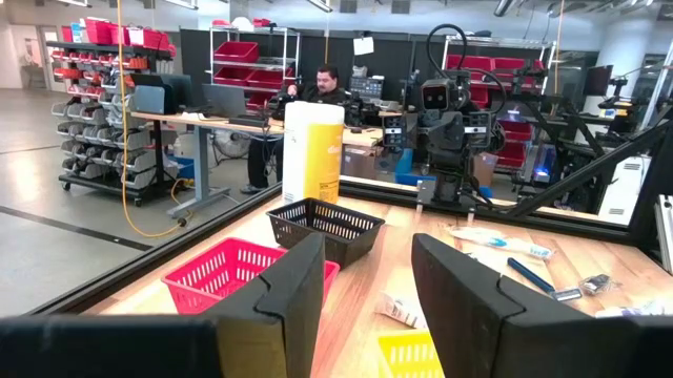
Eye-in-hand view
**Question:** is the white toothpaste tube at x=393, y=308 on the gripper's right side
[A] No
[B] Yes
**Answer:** B

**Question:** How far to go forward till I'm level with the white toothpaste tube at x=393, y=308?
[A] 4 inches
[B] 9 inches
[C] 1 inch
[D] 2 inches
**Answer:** B

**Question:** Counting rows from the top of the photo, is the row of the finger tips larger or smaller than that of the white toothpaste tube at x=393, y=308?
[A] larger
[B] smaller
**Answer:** B

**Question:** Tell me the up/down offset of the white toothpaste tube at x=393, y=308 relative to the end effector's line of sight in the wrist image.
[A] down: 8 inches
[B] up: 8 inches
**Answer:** A

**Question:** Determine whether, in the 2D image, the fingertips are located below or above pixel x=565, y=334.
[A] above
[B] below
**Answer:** A

